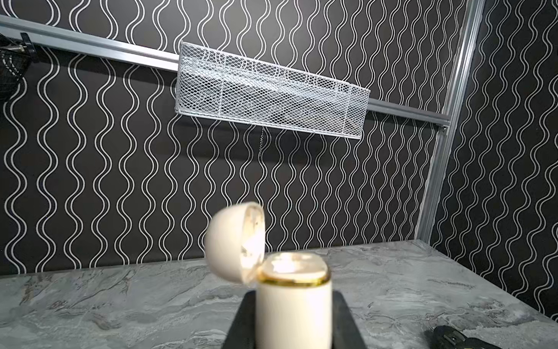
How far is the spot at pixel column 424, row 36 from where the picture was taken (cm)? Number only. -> 74.0
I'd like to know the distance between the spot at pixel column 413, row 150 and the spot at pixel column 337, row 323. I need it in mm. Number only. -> 883
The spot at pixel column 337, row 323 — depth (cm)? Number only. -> 7.6
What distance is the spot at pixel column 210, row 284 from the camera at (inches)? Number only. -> 20.9
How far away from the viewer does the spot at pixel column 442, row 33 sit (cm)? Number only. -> 75.8
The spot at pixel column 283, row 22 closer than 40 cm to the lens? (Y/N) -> N
